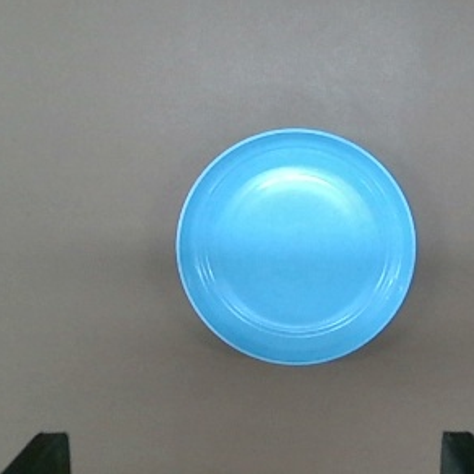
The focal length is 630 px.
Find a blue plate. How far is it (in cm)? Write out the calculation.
Location: (297, 229)
Edge pixels: (177, 247), (414, 247)
Apparent size = 414 − 177 = 237 px
Actual size ≈ 19.6 cm
Depth = focal length × actual size ÷ apparent size = 630 × 19.6 ÷ 237 = 52.1 cm
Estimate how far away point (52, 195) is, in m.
0.543
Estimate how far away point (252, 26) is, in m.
0.527
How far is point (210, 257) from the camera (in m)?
0.534
